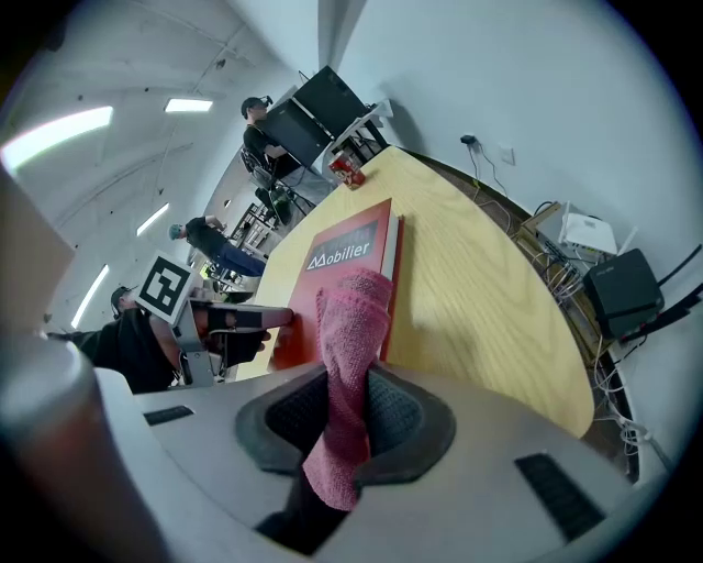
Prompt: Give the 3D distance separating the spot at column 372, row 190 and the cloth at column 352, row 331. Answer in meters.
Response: I'd say 0.317m.

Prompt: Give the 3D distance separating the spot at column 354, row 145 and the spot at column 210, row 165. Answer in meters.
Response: I'd say 4.375m.

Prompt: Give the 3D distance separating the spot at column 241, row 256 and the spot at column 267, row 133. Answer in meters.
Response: I'd say 1.831m.

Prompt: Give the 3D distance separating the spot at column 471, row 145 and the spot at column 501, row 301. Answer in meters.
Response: I'd say 1.144m.

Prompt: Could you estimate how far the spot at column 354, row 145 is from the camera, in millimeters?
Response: About 1666mm.

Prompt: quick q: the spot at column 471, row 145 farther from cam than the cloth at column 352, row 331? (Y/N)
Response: Y

